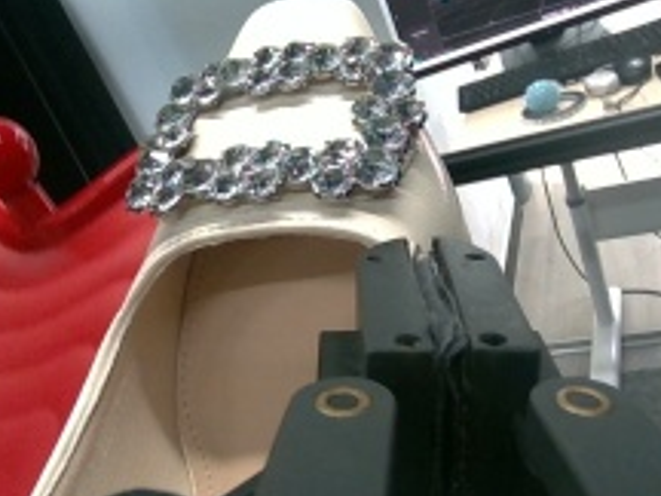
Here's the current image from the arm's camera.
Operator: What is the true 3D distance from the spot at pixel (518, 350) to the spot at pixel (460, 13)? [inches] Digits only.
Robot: 55.9
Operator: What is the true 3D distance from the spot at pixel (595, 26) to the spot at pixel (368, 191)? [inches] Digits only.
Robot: 57.1
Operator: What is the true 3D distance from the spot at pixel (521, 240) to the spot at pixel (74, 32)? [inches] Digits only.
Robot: 57.6
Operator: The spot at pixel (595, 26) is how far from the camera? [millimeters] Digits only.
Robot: 1395
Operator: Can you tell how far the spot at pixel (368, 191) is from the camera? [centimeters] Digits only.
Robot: 13.8
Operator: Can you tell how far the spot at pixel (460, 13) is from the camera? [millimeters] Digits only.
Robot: 1382
